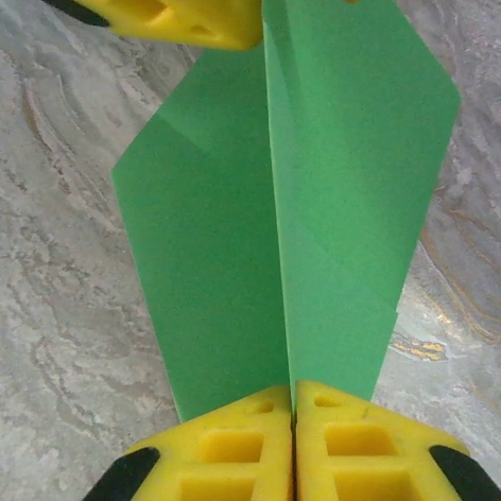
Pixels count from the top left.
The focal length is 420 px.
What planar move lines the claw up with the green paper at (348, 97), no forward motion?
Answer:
2.1 centimetres to the right, then 5.6 centimetres up.
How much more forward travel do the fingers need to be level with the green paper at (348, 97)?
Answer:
9.5 centimetres.
